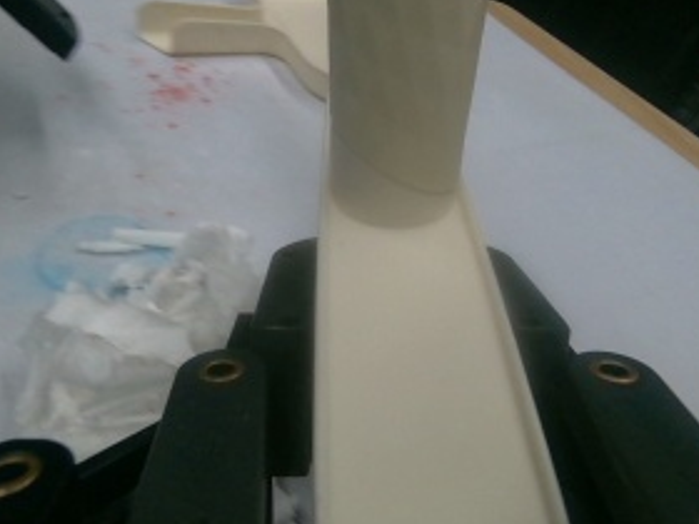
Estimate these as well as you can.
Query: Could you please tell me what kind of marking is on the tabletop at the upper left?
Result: Scattered red specks
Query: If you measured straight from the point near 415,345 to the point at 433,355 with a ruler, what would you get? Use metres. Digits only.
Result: 0.003
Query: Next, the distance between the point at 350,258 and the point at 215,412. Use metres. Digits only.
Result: 0.036
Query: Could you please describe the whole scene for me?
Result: Black gripper fingers with brass-coloured rings are on either side of a long cream-coloured piece, with a cream cylindrical shape at its far end. Behind it is a pale tabletop with another cream-coloured item, some red specks, and a crumpled whitish pile beside two white stick-like objects. A light brown edge runs along the right side of the table, with a dark area beyond it.
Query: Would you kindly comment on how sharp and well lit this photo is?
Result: The photo is rather dim and slightly blurry, with soft detail in the background.
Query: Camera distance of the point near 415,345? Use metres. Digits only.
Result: 0.080
